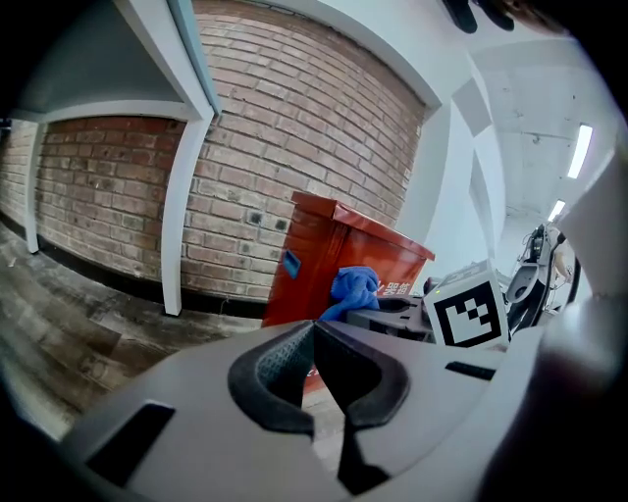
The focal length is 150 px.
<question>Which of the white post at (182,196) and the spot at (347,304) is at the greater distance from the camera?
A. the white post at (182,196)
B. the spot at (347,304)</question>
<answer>A</answer>
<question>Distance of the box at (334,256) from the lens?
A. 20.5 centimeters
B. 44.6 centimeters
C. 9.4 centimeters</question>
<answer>A</answer>
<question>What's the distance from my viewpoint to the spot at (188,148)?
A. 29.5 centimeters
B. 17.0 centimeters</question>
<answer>A</answer>
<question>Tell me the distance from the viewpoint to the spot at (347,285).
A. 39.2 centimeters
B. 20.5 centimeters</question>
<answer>B</answer>
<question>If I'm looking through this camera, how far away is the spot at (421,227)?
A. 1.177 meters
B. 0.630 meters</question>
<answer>B</answer>
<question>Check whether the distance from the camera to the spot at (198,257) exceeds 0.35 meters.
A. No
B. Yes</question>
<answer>B</answer>
